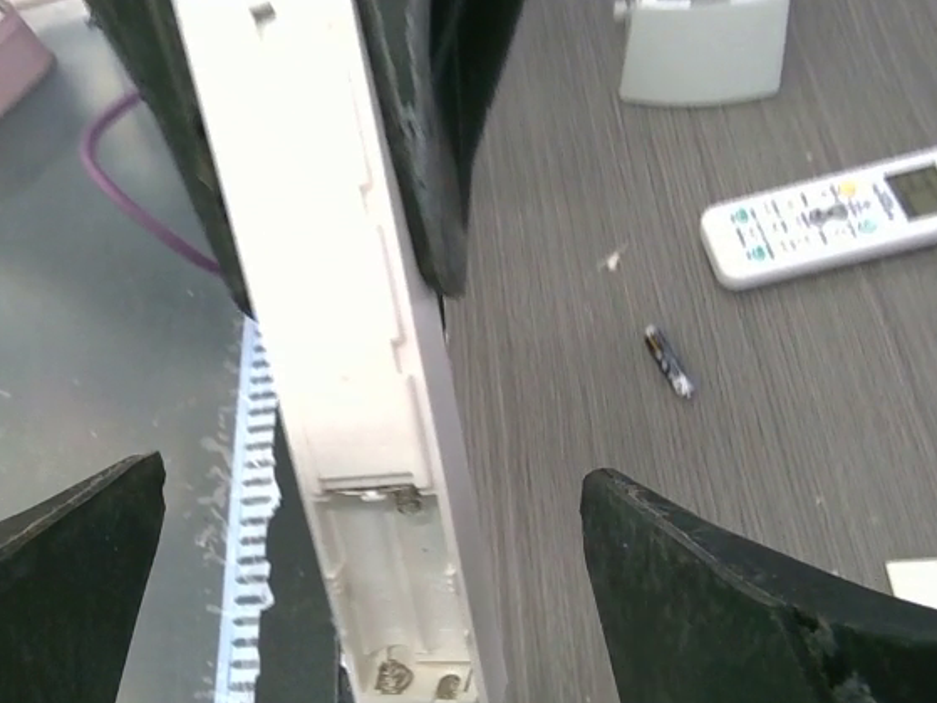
the remote control lateral offset: 10.3 inches to the right
Euclidean distance to the white bar @ (346, 304) from fingertips: 1.7 inches
